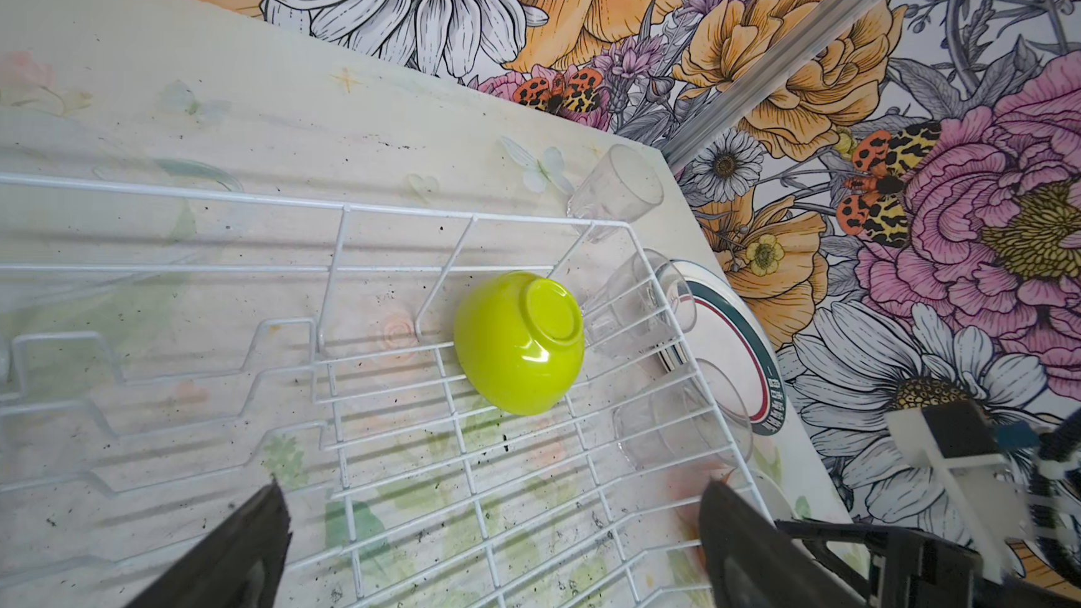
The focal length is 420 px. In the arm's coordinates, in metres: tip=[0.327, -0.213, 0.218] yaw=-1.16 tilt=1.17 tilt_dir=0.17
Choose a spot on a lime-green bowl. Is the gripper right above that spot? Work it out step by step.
Lime-green bowl: at (518, 361)
Where the gripper would land: (308, 573)
Gap right in the picture: about 0.097 m
Gap up in the picture: about 0.113 m
Picture right, in the arm's axes = (cos(yaw), sin(yaw)) = (cos(-1.16), sin(-1.16)) = (0.399, -0.917)
Picture up, in the arm's axes = (-sin(yaw), cos(yaw)) = (0.917, 0.399)
Move = gap right * picture right + gap up * picture up = 0.097 * (0.399, -0.917) + 0.113 * (0.917, 0.399) = (0.142, -0.044) m
New position = tip + move = (0.327, -0.213) + (0.142, -0.044) = (0.469, -0.257) m
Length of the move = sqrt(0.142^2 + (-0.044)^2) = 0.149 m
Lined up (within 0.02 m)? 0.149 >= 0.02, so no
